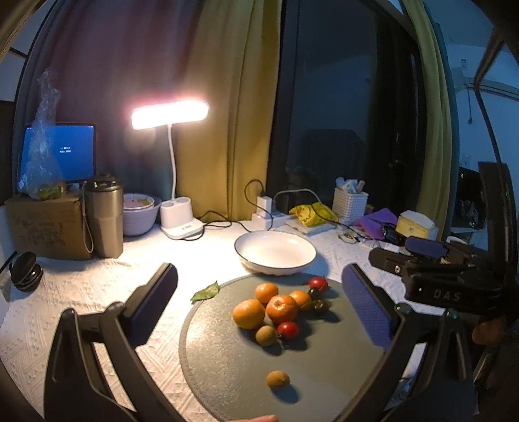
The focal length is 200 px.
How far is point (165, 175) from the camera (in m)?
0.472
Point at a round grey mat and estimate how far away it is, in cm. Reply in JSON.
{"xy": [227, 373], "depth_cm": 16.7}
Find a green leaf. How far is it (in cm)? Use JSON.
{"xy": [205, 292], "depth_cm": 30.0}
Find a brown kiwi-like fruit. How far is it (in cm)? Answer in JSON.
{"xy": [265, 335], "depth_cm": 21.0}
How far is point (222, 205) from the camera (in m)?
0.597
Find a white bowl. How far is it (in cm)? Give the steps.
Pixel: (305, 252)
Edges: (236, 253), (316, 253)
Span in the image = 316 - 236 = 80 px
True span ≈ 17.3 cm
Distance = focal length · true span / span in the image = 200 · 17.3 / 80 = 43.2 cm
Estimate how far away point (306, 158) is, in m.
0.735
